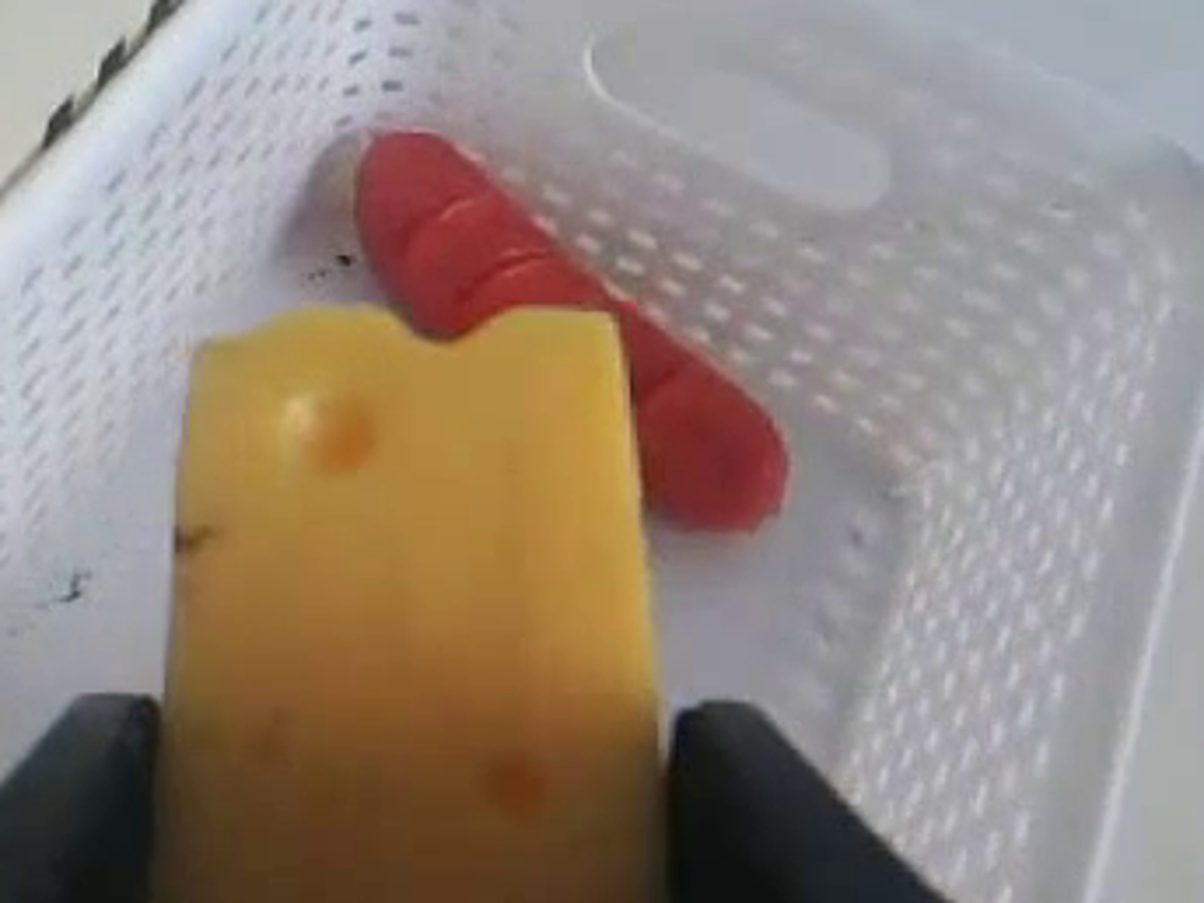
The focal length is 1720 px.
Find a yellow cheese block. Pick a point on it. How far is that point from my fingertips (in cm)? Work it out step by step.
Where the fingertips would meet: at (397, 803), depth ≈ 12.0 cm
Yellow cheese block: at (407, 589), depth ≈ 11.1 cm
Forward = object depth − fingertip depth = 11.1 − 12.0 = -0.9 cm
Right of the fingertips ≈ 0.1 cm
Down from the fingertips ≈ -1.6 cm
Total distance = √(forward² + right² + down²) = √((-0.9)² + 0.1² + (-1.6)²) = 1.8 cm
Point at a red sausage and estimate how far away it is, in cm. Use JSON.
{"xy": [701, 442], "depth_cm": 29.2}
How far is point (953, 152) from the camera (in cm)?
26.9
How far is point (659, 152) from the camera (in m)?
0.295
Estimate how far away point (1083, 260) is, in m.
0.268
